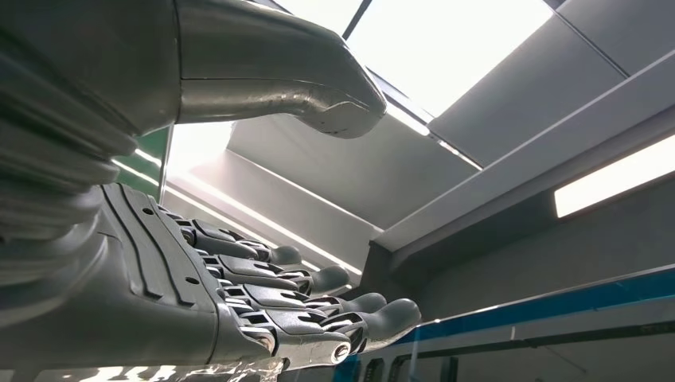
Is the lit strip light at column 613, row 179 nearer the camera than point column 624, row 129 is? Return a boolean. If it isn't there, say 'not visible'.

True

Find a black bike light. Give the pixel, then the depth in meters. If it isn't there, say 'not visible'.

not visible

